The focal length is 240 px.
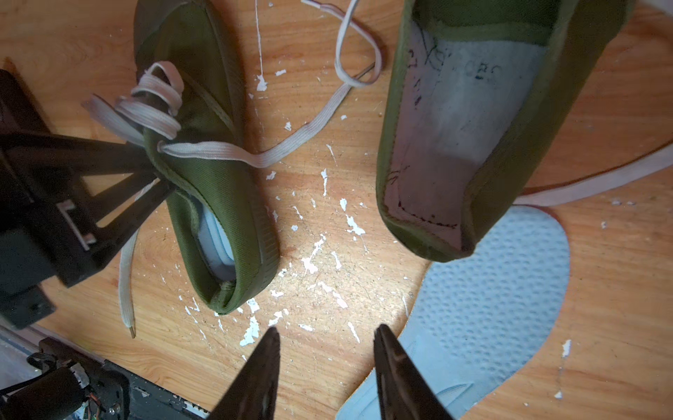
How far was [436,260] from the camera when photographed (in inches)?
4.92

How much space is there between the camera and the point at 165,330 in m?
0.291

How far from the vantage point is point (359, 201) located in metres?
0.196

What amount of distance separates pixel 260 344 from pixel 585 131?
213 mm

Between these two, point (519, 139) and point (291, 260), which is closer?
point (519, 139)

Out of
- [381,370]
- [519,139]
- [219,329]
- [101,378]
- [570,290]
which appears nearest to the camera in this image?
[381,370]

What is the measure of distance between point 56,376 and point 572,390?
0.581 m

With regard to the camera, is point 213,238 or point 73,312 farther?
point 73,312

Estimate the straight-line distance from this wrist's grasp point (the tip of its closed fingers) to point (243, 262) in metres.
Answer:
0.109

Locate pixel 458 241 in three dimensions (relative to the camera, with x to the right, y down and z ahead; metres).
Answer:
(0.065, 0.017, 0.119)

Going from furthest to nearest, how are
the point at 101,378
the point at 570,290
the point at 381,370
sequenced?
1. the point at 101,378
2. the point at 570,290
3. the point at 381,370

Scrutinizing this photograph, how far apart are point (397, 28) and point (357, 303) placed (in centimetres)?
20.5

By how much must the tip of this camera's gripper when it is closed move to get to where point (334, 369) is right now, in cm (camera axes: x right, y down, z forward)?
(0.5, 9.3, 12.6)

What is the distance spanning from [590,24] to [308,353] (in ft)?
0.893

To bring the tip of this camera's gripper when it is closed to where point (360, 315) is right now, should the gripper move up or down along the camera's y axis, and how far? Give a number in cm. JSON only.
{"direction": "down", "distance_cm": 4.0}

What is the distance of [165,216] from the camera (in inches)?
10.61

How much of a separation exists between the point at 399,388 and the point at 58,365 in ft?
1.788

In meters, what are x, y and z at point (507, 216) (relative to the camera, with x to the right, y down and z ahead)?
(0.121, 0.007, 0.161)

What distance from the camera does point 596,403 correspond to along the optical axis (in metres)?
0.160

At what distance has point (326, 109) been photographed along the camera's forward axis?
0.640 ft

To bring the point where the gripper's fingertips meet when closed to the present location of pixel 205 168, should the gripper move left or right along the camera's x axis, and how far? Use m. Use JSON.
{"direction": "left", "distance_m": 0.091}

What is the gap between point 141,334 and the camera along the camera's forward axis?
30.7 cm

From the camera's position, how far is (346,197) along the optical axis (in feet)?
0.653

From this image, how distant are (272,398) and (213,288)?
5.93 inches

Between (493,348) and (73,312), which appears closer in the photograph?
(493,348)

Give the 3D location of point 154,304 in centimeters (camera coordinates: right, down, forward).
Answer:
(-21.7, 11.6, 29.3)

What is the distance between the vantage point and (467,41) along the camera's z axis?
145mm
